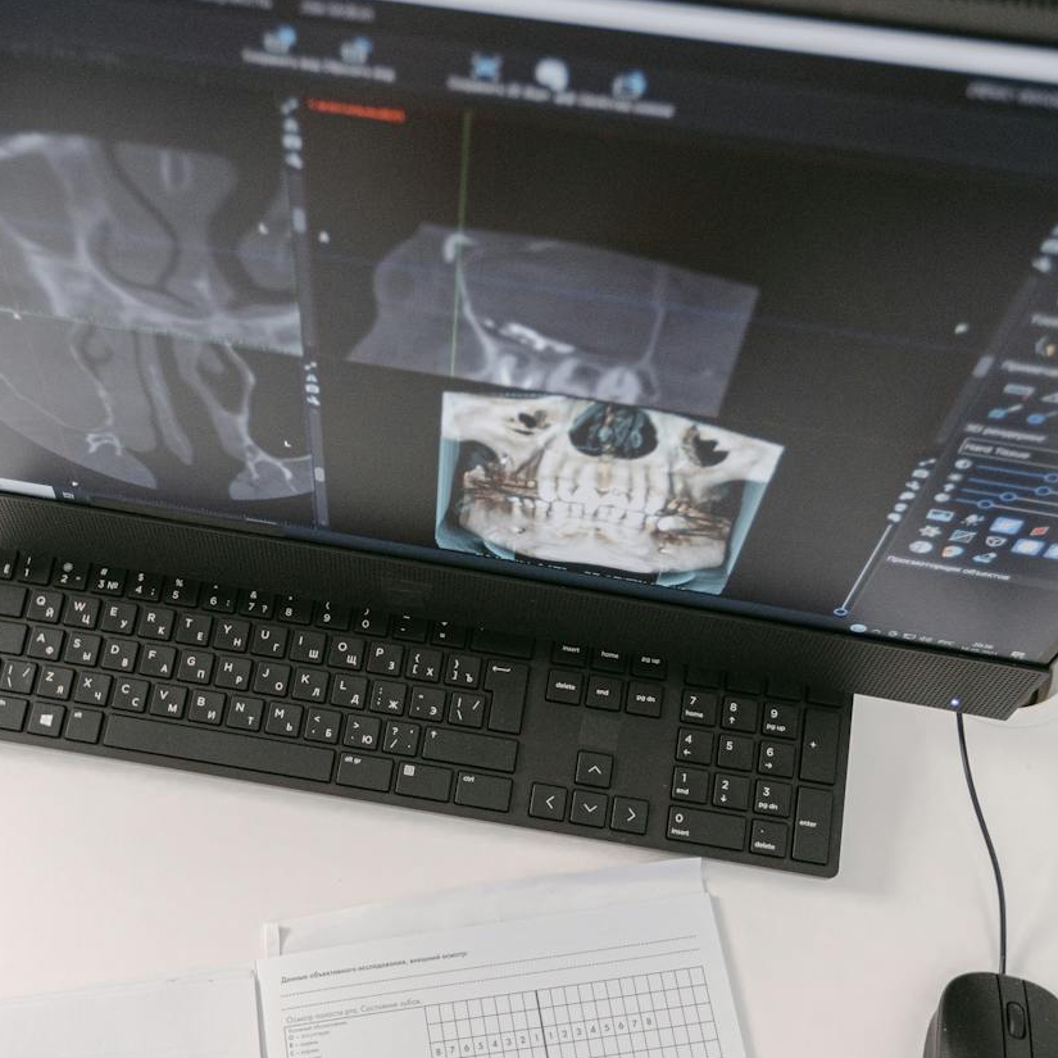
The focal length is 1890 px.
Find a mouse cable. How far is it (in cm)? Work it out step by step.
Pixel: (984, 834)
Endpoints: (957, 703), (1003, 972)
Size in the image = √((1003 − 957)² + (972 − 703)²) = 273 px
Physical size ≈ 12.6 cm
Distance from the camera = focal length × physical size ÷ size in the image = 1890 × 12.6 ÷ 273 = 87.2 cm
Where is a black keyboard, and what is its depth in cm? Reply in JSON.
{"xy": [403, 711], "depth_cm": 85.5}
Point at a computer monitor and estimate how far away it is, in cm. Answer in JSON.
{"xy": [491, 236], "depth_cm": 60.0}
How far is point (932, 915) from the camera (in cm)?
84.3
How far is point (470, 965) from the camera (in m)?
0.835
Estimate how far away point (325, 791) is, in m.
0.855
